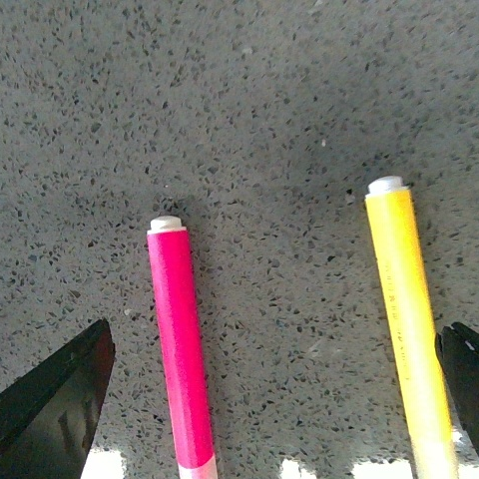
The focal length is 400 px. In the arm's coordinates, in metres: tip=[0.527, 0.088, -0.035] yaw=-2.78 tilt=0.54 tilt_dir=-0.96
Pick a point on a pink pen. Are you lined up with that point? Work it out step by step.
Pink pen: pixel (168, 237)
Going straight down, the gripper lands at: (276, 302)
Gap right in the image ≈ -0.040 m
Gap up in the image ≈ 0.025 m
Image right, in the arm's axes = (cos(yaw), sin(yaw)) = (cos(-2.78), sin(-2.78)) = (-0.935, -0.354)
Image up, in the arm's axes = (-sin(yaw), cos(yaw)) = (0.354, -0.935)
Move = gap right × image right + gap up × image up = -0.040 × (-0.935, -0.354) + 0.025 × (0.354, -0.935) = (0.046, -0.009) m
New position = tip + move = (0.527, 0.088) + (0.046, -0.009) = (0.573, 0.079) m
Length of the move = √(0.046² + (-0.009)²) = 0.047 m
Lined up (within 0.02 m)? 0.047 ≥ 0.02, so no
